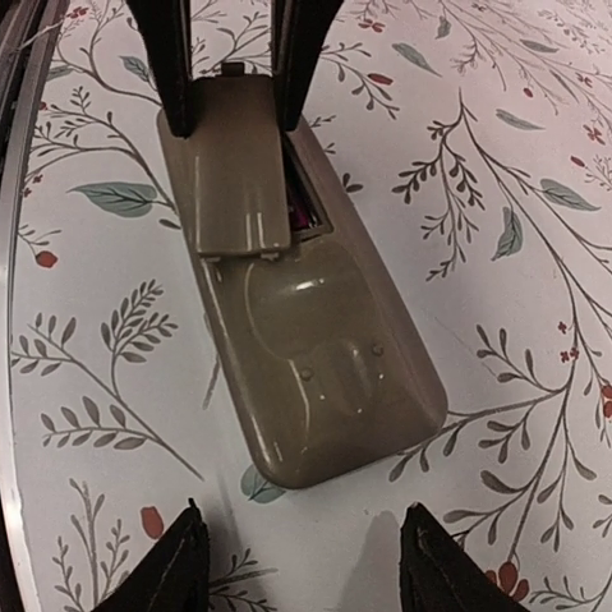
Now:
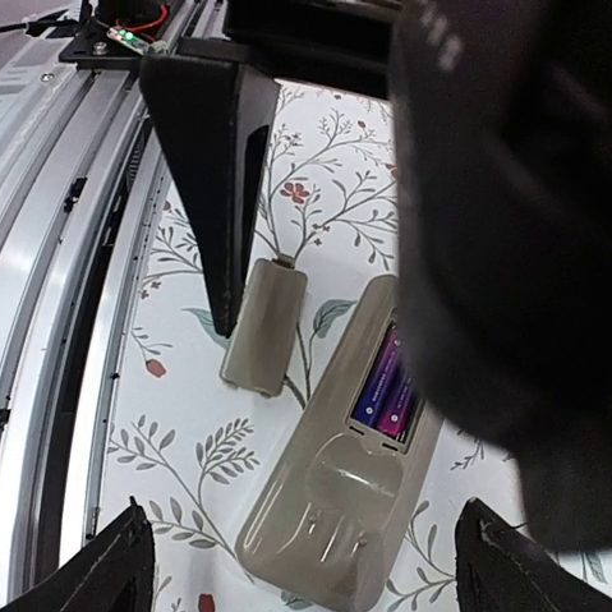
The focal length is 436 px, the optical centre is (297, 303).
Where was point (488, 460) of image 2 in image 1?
[473, 262]
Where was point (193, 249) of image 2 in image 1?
[73, 133]
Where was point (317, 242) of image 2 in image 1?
hidden
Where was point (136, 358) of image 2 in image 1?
[25, 256]
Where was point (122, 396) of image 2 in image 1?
[15, 301]
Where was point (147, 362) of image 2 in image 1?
[37, 256]
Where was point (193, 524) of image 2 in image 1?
[114, 422]
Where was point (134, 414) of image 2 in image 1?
[30, 315]
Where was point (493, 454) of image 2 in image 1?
[477, 253]
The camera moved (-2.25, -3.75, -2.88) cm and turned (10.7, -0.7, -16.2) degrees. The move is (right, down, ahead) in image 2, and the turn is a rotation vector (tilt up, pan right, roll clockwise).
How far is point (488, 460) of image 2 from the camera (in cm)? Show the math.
Same point in image 1: (473, 262)
Lens distortion: too large to triangulate
Depth ≈ 16.3 cm
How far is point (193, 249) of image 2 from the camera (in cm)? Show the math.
Same point in image 1: (73, 133)
Lens distortion: too large to triangulate
Depth ≈ 19.2 cm
